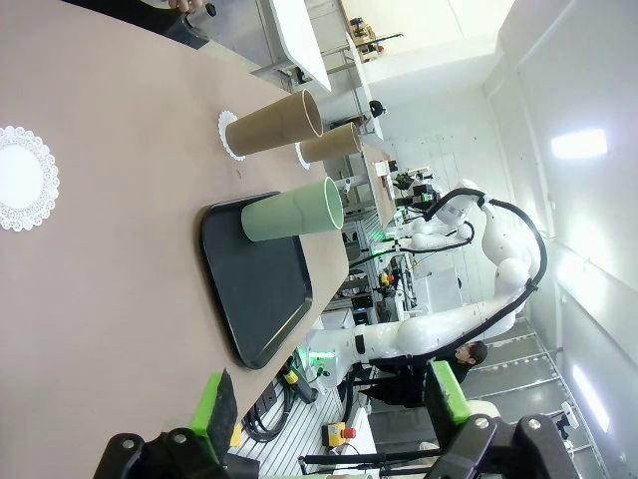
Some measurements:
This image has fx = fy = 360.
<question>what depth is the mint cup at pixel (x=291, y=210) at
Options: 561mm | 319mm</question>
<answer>561mm</answer>
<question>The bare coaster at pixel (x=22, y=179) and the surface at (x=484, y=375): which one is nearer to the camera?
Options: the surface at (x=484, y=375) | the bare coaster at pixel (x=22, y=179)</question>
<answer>the bare coaster at pixel (x=22, y=179)</answer>
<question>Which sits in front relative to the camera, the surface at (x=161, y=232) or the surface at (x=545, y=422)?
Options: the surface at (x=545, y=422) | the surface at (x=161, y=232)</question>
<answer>the surface at (x=545, y=422)</answer>
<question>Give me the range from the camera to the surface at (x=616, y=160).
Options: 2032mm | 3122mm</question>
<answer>2032mm</answer>
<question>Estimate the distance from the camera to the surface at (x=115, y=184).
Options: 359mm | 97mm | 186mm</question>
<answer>359mm</answer>
